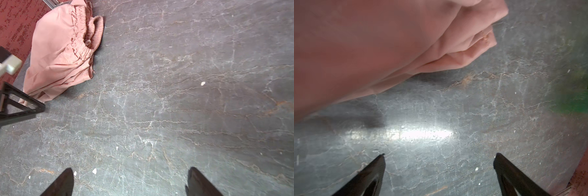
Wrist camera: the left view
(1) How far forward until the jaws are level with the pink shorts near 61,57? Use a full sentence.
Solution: For the fingertips to be even with the pink shorts near 61,57, the arm must advance 14.1 inches.
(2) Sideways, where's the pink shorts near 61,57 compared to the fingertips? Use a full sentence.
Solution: I need to move sideways to line up with the pink shorts near 61,57, and the move is 7.3 inches left.
